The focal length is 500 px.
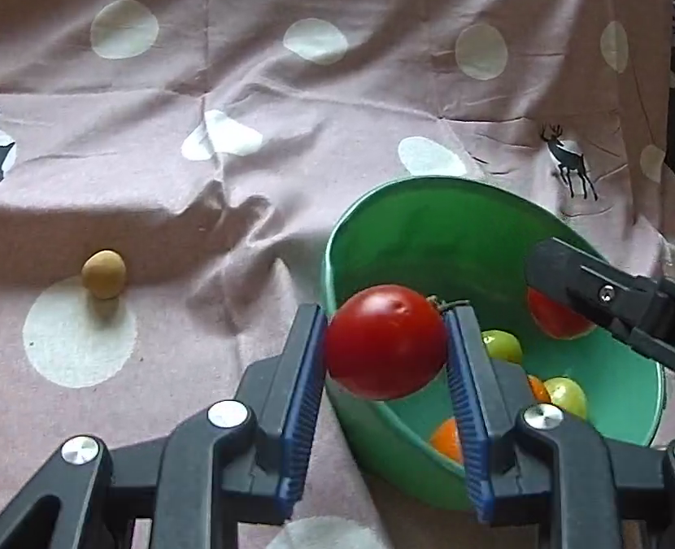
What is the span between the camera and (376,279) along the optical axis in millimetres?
318

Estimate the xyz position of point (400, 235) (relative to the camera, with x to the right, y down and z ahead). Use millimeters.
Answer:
(40, -25, 315)

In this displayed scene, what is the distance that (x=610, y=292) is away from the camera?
0.12m

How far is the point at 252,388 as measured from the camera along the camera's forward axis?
0.10 m

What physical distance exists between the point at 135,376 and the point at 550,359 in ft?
0.84

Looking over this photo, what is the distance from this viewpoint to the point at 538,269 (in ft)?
0.52

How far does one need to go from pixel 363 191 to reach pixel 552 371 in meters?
0.20

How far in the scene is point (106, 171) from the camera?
0.31 m

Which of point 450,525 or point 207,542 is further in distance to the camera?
point 450,525

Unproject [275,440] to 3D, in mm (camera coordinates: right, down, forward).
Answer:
(-11, 28, 82)

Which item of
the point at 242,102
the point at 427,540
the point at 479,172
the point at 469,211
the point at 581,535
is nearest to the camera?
the point at 581,535

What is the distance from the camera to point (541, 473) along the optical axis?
0.07m

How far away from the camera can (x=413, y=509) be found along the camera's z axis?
23.3 centimetres

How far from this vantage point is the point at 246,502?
0.244 ft

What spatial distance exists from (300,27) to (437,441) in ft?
1.37

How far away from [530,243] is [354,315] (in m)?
0.24

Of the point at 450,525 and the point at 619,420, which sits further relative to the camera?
the point at 619,420

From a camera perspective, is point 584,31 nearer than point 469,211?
No

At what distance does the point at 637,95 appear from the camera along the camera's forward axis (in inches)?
21.47

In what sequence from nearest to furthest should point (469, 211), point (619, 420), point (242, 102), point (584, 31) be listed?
1. point (619, 420)
2. point (469, 211)
3. point (242, 102)
4. point (584, 31)

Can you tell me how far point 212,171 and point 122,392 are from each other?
0.15 meters

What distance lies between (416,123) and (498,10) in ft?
0.65

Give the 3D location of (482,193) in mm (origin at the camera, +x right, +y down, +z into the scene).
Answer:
(93, -51, 307)
